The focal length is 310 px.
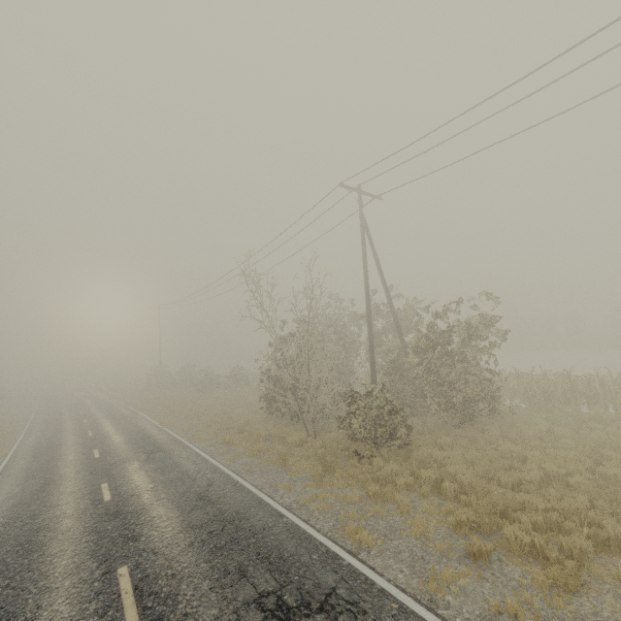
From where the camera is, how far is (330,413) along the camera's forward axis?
54.0 ft

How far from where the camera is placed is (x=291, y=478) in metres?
10.5

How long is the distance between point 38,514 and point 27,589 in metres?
4.13

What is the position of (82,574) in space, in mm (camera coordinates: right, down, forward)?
(-4700, 5462, 6414)

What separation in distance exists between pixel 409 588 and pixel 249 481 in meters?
6.39

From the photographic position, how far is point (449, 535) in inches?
268

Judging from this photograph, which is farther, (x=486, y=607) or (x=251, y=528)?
(x=251, y=528)

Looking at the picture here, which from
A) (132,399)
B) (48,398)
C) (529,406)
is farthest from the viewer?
(48,398)

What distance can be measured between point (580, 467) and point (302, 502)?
7651 millimetres

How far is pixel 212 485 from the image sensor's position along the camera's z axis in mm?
10148

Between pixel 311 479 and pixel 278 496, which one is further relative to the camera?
pixel 311 479

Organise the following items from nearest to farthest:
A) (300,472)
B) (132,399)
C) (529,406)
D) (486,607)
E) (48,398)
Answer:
(486,607)
(300,472)
(529,406)
(132,399)
(48,398)

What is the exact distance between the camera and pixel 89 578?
6.27 m

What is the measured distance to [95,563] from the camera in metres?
6.74

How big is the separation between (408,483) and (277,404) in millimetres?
9281

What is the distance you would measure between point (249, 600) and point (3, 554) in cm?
685

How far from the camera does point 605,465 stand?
9000 millimetres

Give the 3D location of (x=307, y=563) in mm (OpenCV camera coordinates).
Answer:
(-67, 4999, 6141)

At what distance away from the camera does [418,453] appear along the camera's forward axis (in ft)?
33.9

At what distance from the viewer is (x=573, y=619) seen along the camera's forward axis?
15.2 feet

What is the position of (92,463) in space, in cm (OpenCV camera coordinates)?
(-953, 669, 1359)

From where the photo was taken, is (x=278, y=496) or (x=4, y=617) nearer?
(x=4, y=617)
